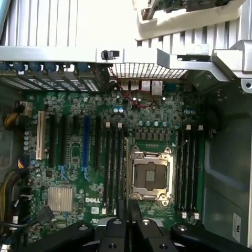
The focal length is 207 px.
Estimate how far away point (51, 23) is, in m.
0.397
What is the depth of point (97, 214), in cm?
37.0
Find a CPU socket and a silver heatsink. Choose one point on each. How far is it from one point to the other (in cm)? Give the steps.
CPU socket: pixel (149, 176), depth: about 36.3 cm
Silver heatsink: pixel (59, 198), depth: about 36.8 cm
Difference in the image plane: about 16.5 cm
Depth difference = 36.8 - 36.3 = 0.5 cm
Distance = sqrt(difference in the image plane^2 + depth difference^2) = sqrt(16.5^2 + 0.5^2) = 16.5 cm
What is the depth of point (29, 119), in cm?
37.9
